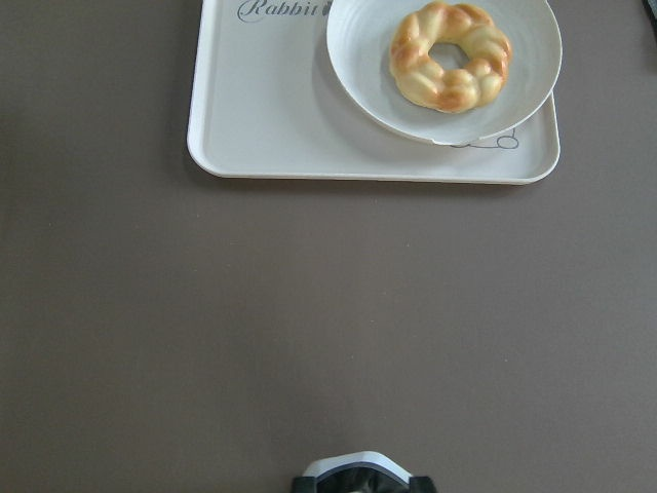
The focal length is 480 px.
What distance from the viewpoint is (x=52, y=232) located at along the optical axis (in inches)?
14.90

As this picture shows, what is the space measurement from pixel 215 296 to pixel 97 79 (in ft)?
0.73

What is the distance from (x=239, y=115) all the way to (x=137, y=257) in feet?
0.48

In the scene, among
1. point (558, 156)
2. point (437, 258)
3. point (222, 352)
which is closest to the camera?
point (222, 352)

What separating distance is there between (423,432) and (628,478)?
148mm

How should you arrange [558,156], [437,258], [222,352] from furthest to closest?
[558,156] → [437,258] → [222,352]

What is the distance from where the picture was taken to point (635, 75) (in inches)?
16.85

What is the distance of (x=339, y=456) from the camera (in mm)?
335

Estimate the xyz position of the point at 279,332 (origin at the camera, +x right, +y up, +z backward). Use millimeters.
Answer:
(-37, -63, -360)

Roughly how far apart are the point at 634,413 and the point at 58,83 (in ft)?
1.76

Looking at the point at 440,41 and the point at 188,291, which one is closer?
the point at 188,291

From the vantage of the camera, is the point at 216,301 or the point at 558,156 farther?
the point at 558,156

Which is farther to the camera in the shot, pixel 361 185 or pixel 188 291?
pixel 361 185

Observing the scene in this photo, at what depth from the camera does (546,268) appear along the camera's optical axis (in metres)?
0.38

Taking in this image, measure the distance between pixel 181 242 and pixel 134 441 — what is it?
0.485ft

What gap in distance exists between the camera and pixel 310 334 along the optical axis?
1.180ft

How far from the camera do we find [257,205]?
387 millimetres

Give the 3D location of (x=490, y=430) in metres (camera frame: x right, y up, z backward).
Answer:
(0.116, -0.130, -0.343)

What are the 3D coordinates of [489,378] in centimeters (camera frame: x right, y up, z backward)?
(11.8, -9.5, -35.3)

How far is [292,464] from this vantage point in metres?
0.33

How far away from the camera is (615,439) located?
0.34 m

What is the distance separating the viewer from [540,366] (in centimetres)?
35.6

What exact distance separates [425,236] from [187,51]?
0.27 metres
